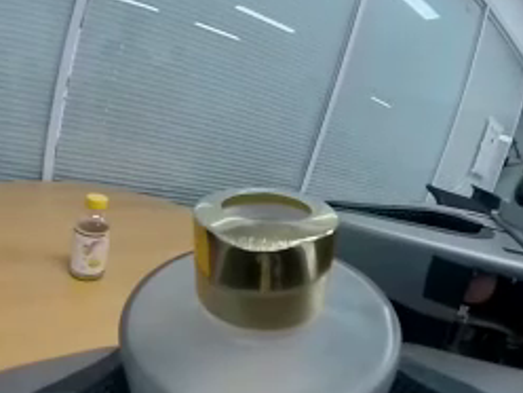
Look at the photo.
**how far apart the gold cap at pixel (264, 244) and the container at pixel (260, 347)
I need it in millimetres. Roughly is fine. Leave out the unit.**
23

**Check whether the width of the gold cap at pixel (264, 244) is under 42 millimetres. Answer yes or no.**
Yes

